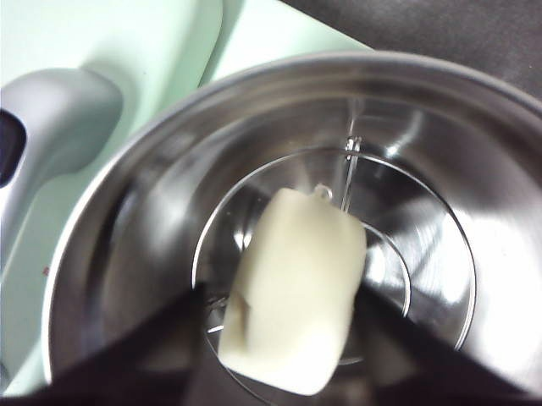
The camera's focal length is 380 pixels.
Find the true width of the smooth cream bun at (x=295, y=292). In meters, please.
Width-wise, the smooth cream bun at (x=295, y=292) comes in at 0.035 m.

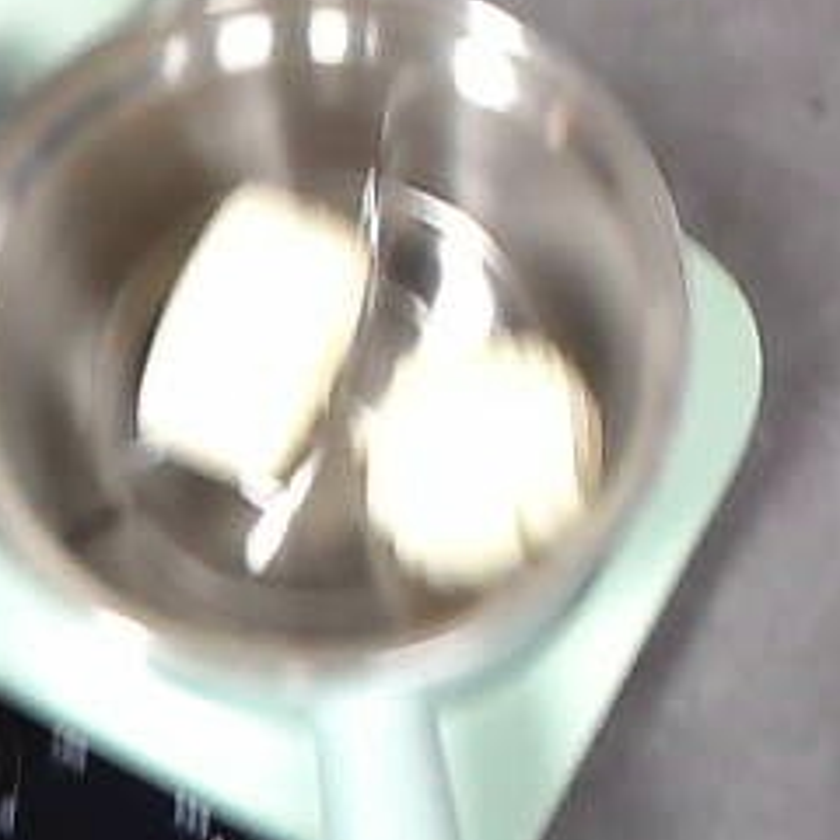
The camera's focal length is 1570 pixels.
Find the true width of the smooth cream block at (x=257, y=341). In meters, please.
Width-wise, the smooth cream block at (x=257, y=341) comes in at 0.039 m.

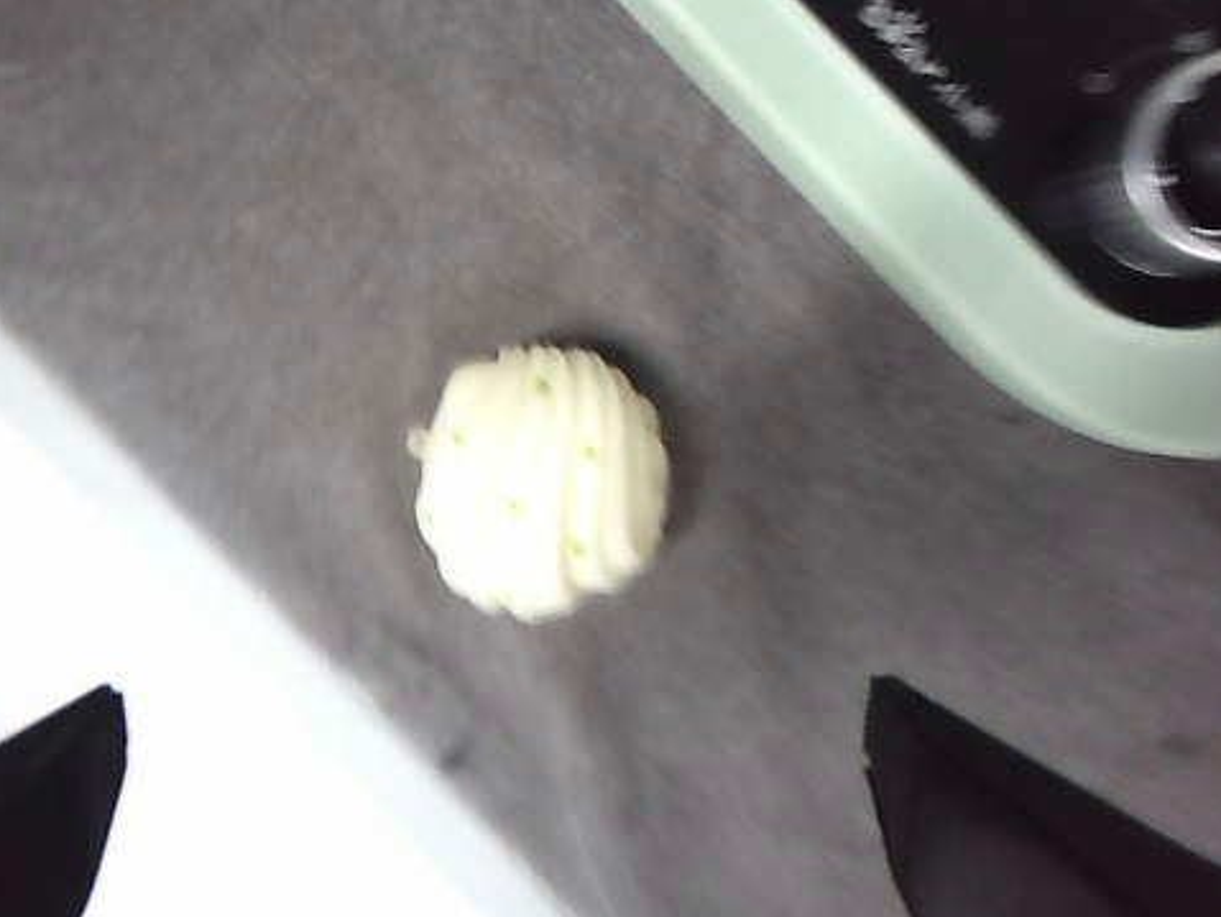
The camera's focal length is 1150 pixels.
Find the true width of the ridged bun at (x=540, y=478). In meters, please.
Width-wise, the ridged bun at (x=540, y=478) comes in at 0.054 m.

